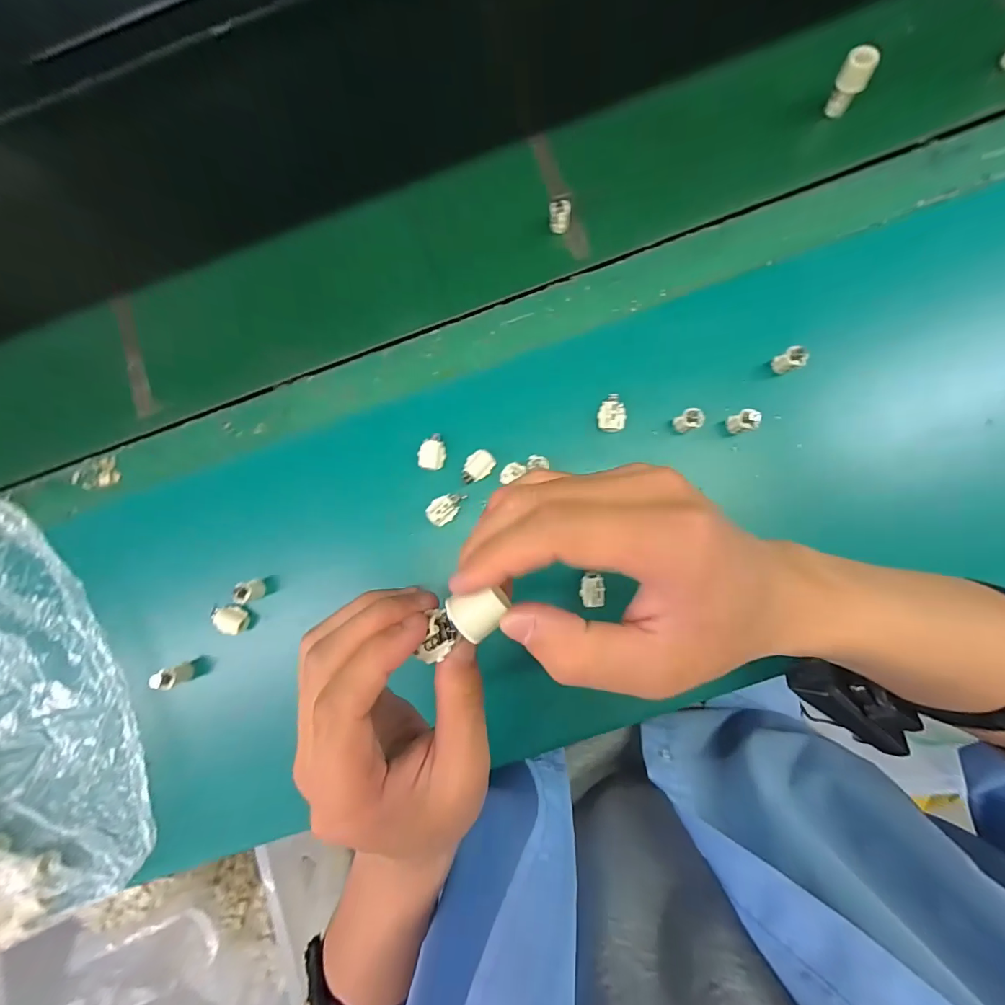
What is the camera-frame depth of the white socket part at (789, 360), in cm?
33.4
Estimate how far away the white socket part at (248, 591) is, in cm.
34.5
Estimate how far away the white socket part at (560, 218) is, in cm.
37.3
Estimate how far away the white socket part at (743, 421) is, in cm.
32.9
